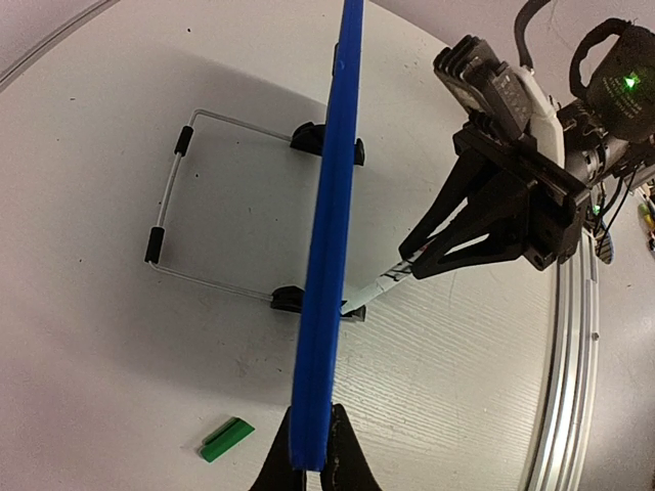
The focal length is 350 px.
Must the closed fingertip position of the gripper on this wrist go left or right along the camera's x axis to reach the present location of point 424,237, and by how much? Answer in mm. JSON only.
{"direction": "right", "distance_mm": 64}

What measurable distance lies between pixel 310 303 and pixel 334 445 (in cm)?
4.0

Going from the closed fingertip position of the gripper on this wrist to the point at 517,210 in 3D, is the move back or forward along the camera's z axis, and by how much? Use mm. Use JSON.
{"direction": "forward", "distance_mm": 78}

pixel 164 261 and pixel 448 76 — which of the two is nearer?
pixel 448 76

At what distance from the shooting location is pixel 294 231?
0.972ft

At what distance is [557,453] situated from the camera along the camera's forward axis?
10.79 inches

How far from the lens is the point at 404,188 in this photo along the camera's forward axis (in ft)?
1.165

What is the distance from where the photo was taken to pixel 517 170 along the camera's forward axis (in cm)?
17.2

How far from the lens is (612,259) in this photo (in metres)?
0.439

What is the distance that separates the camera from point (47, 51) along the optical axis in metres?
0.290

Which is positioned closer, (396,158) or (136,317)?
(136,317)

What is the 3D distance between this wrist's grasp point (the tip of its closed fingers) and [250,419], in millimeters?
162

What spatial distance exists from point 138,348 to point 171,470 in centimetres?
9.2

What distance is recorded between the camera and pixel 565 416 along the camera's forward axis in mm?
295

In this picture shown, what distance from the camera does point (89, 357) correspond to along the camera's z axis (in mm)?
206

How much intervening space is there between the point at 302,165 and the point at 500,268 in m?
0.246

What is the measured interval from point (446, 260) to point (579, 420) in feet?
1.084

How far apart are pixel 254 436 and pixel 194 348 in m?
0.078

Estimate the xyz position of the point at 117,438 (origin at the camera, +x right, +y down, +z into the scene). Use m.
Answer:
(-0.142, 0.141, 0.190)

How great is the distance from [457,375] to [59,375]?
334 mm

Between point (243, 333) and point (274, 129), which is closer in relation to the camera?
point (243, 333)

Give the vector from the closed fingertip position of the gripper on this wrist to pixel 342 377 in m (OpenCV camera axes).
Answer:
(0.018, 0.057, 0.165)

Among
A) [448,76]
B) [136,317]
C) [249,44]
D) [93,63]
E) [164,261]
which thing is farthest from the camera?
[249,44]

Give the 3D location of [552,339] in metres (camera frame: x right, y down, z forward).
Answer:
(0.281, 0.120, 0.344)

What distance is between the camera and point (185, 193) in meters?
0.279

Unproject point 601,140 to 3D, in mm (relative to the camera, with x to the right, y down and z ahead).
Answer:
(189, -66, 174)

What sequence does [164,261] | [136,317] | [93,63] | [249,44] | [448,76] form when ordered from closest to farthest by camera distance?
[448,76]
[136,317]
[164,261]
[93,63]
[249,44]
